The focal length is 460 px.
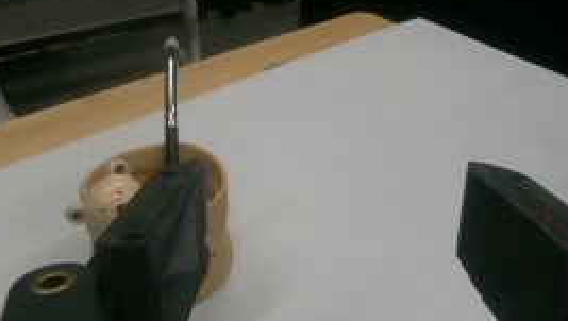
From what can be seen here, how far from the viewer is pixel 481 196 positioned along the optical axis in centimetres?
9.1

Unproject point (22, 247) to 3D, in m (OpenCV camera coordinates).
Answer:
(-0.175, 0.059, 0.309)

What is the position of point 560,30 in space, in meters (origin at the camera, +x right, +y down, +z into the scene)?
(0.426, -0.200, 0.707)

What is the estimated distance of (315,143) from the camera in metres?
0.418

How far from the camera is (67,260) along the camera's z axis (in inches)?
12.24

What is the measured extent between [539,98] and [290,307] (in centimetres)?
38.8

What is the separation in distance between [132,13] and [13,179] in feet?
4.866

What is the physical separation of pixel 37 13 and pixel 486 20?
1.362 metres

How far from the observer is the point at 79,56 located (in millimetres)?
2015

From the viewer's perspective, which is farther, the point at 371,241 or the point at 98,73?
the point at 98,73

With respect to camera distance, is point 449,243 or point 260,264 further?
point 449,243

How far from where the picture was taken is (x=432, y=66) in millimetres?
550

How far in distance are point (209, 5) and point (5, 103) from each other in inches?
41.59

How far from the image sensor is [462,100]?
19.31 inches

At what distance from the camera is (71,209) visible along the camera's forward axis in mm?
209

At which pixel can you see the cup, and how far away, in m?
(220, 228), 0.258 m

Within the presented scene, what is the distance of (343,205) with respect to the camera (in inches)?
14.06

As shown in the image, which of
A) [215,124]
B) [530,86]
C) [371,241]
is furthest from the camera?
[530,86]
